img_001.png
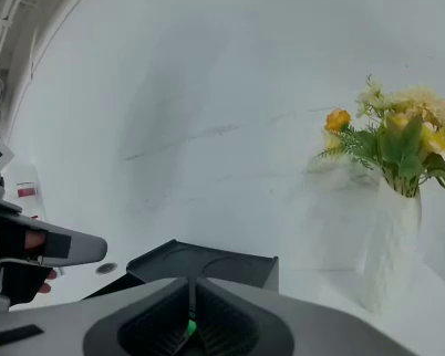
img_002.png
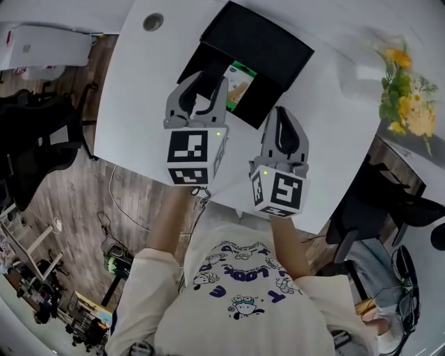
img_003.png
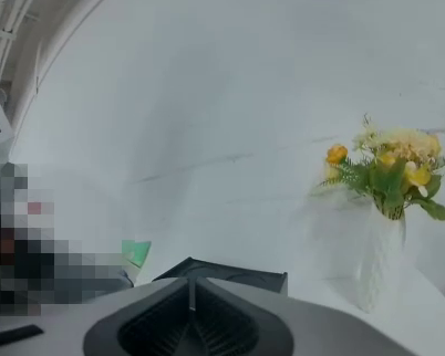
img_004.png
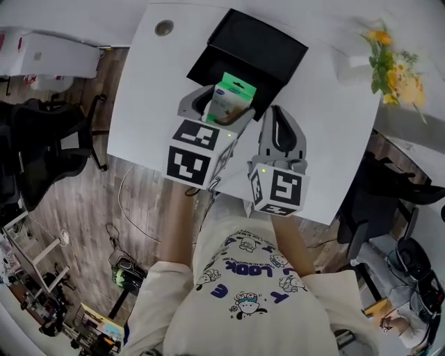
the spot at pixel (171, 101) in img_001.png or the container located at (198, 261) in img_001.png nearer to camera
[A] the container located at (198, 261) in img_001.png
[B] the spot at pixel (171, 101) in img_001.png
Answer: A
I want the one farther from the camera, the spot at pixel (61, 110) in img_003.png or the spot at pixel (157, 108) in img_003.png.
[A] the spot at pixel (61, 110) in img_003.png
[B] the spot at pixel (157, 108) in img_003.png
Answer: A
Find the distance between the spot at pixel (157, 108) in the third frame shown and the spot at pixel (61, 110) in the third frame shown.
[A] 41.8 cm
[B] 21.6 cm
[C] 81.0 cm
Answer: C
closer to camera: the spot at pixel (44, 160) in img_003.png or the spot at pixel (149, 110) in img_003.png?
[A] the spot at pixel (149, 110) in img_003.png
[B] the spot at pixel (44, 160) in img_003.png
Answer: A
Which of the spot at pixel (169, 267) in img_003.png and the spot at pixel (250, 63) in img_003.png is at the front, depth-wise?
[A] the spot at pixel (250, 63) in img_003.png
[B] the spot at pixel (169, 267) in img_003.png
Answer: A
